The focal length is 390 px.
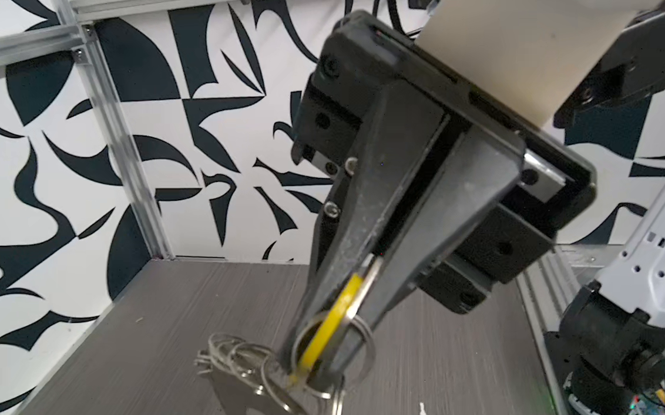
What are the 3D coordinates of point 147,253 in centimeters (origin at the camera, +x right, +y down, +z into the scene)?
(-41.1, 9.8, 85.7)

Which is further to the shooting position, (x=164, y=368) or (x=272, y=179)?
(x=272, y=179)

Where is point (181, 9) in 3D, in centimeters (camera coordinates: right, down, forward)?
(-24.5, -29.6, 65.0)

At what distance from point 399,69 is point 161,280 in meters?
0.750

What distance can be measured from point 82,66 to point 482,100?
0.774m

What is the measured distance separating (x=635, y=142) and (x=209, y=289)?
744 millimetres

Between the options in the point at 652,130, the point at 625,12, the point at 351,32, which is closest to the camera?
the point at 625,12

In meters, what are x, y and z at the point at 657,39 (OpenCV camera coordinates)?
(0.155, -0.074, 0.196)

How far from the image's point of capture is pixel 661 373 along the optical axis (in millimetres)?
368

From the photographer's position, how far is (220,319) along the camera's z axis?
2.122 ft

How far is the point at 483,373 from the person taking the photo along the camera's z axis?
508 millimetres

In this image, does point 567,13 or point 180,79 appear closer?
point 567,13

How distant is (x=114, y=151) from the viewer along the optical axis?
77.0 cm

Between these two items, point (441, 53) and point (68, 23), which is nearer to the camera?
point (441, 53)

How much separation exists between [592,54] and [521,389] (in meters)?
0.480

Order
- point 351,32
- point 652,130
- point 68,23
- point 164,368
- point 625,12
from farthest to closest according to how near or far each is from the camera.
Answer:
point 68,23 > point 652,130 > point 164,368 > point 351,32 > point 625,12

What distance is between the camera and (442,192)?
10.6 centimetres

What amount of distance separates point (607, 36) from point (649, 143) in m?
0.671

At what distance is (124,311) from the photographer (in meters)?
0.693

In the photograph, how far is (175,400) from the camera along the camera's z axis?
0.520 meters

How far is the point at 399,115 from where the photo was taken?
0.114m

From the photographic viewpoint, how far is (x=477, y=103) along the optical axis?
13.4 cm

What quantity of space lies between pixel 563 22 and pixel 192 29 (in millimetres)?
664
